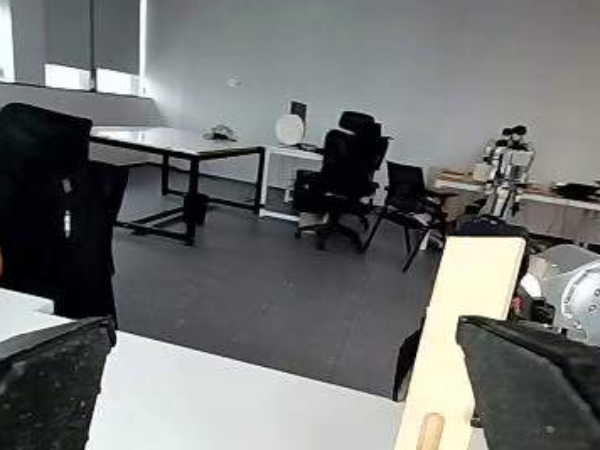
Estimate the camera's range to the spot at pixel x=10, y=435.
5.9 centimetres
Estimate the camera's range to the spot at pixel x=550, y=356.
6.8 centimetres
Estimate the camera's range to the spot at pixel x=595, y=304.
37.6 centimetres
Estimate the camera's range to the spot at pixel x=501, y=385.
7.9 centimetres
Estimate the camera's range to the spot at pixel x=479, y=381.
8.8 centimetres
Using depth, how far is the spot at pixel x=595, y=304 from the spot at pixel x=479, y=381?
34.1 centimetres
